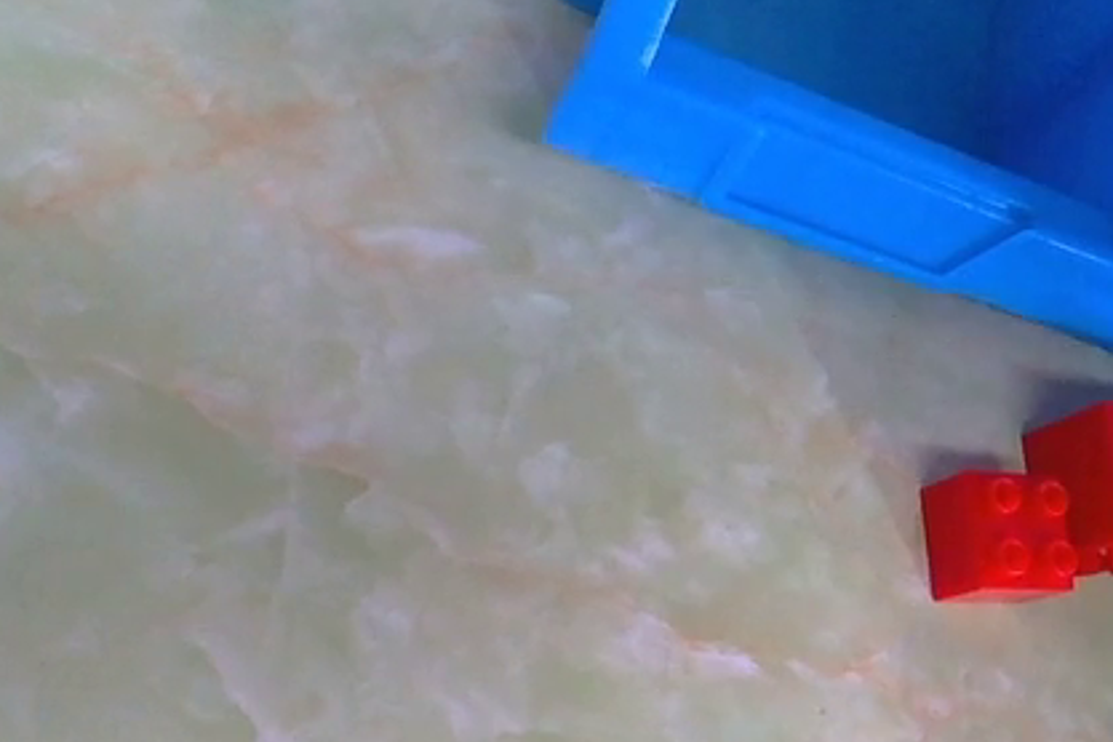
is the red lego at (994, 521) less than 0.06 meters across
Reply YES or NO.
YES
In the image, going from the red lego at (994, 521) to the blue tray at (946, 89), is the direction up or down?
Up
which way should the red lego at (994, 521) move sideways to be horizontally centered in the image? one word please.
Left
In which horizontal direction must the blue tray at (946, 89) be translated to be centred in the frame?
Left
